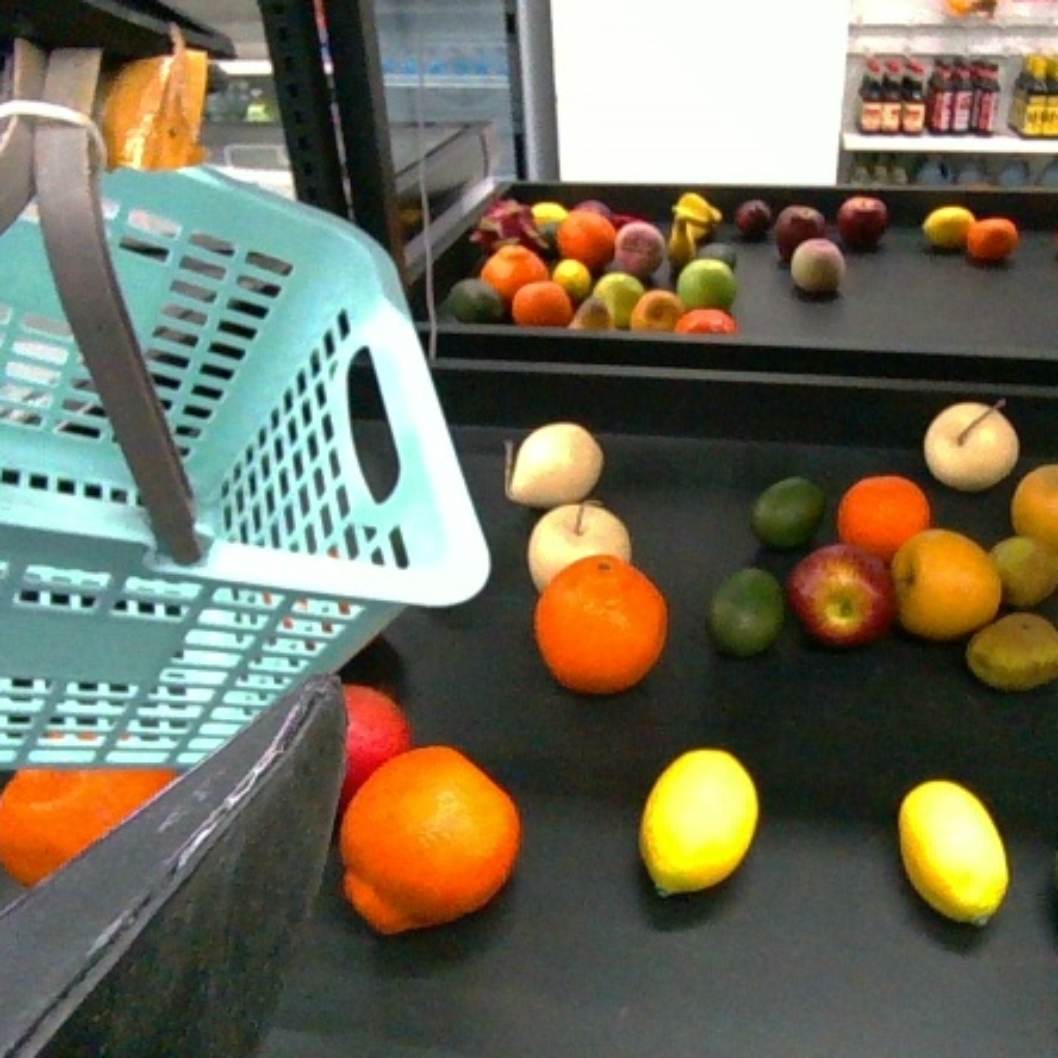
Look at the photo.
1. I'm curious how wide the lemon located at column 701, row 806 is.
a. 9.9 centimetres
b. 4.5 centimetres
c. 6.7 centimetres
c
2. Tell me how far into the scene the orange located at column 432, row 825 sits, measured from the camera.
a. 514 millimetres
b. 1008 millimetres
a
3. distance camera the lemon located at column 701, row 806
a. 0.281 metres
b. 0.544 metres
b
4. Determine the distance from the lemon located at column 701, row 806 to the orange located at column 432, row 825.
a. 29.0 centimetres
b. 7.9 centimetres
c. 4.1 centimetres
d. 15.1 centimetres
d
